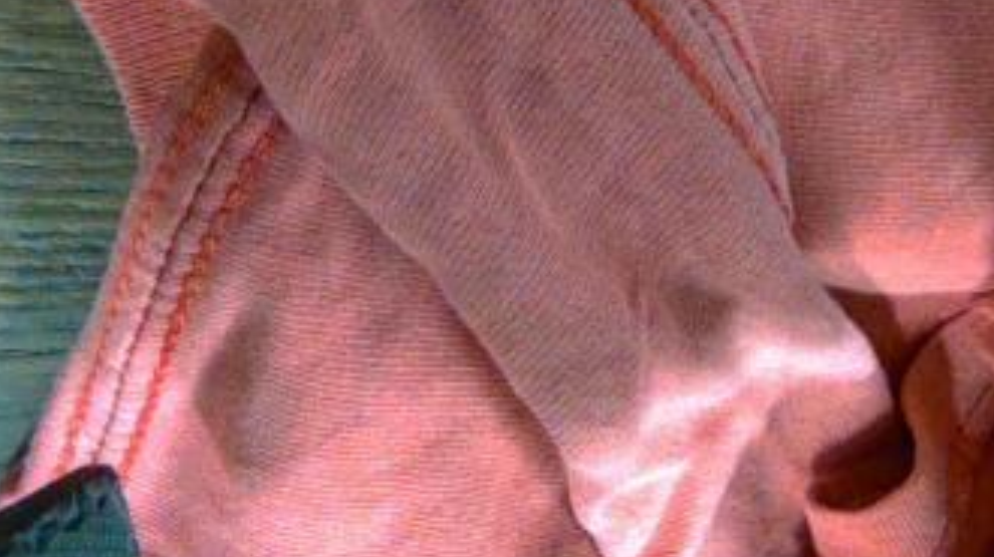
**Question:** How much do I need to move up or down, in my own frame, to center the gripper on the cloth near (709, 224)? [cm] Use a full sentence.
**Answer:** In the gripper frame, the vertical correction needed to align with the cloth is 2.7 centimeters up.

**Question:** Along the gripper's axis, how far is the cloth ahead of the jaws? [cm] Use a full sentence.
**Answer:** To be level with the cloth, the gripper must still advance 1.0 centimeters.

**Question:** Work out how far left or right the cloth is from the claw. [cm] Use a full sentence.
**Answer:** With respect to the gripper tips, the lateral displacement of the cloth is 1.0 centimeters to the right.

